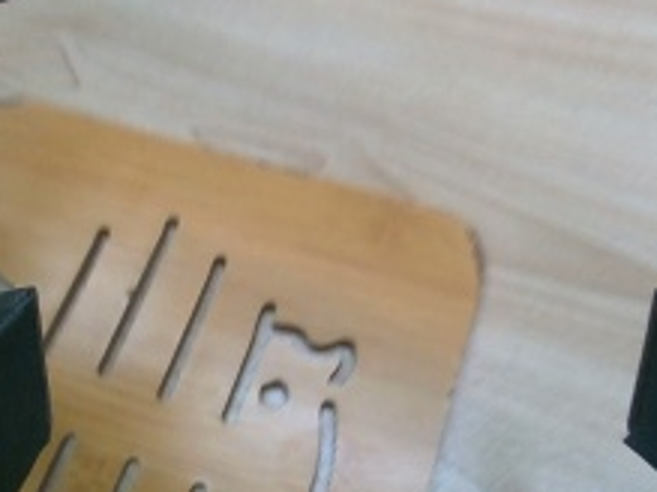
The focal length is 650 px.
sensor-to-board @ [187, 409] distance (cm)	13.7
the spot at pixel [235, 397] depth (cm)	13.9
direct distance the board @ [187, 409]–the spot at pixel [640, 409] (cm)	8.7
the spot at pixel [388, 292] depth (from camera) (cm)	14.9
